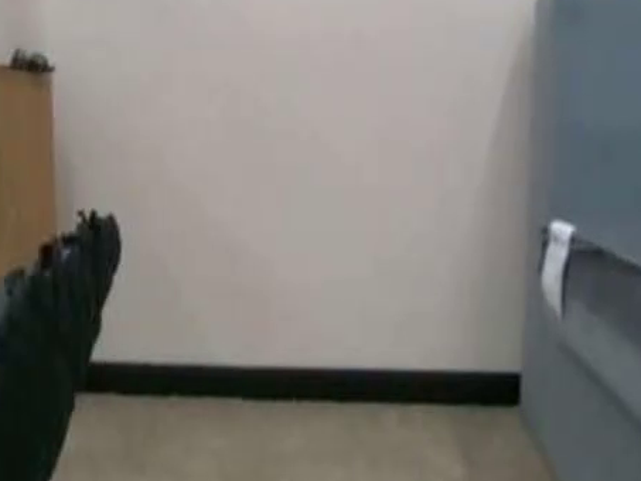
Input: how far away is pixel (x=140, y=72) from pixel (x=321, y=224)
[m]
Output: About 0.39 m.
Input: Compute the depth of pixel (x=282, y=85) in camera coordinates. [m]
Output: About 1.26 m.
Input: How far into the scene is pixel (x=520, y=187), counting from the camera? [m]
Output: About 1.27 m.
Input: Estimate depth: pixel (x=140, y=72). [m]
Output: About 1.26 m.
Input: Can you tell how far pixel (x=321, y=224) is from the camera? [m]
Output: About 1.28 m.
